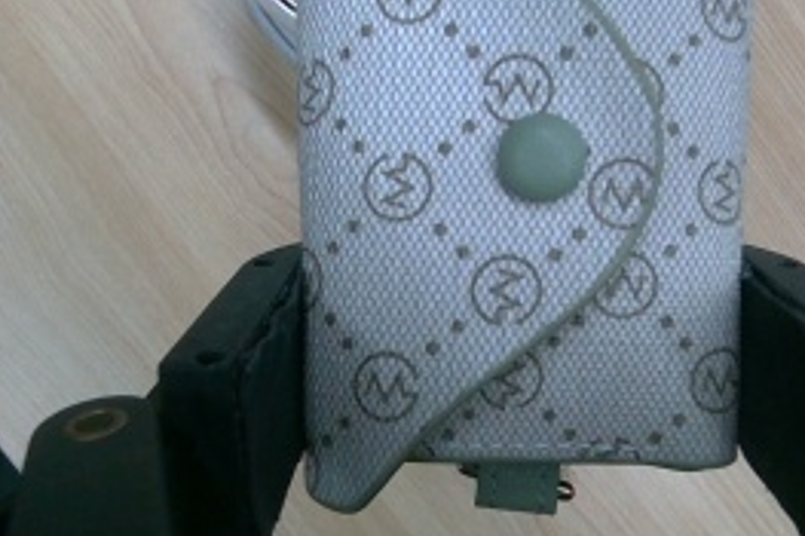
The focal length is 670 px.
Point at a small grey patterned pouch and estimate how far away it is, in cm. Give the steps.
Pixel: (524, 166)
Edges: (304, 194), (739, 194)
Span in pixels = 739 - 304 = 435 px
Physical span ≈ 5.4 cm
Distance = focal length · physical span / span in pixels = 670 · 5.4 / 435 = 8.3 cm
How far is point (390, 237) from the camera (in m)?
0.081
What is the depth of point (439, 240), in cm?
8.0
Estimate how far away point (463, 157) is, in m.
0.080
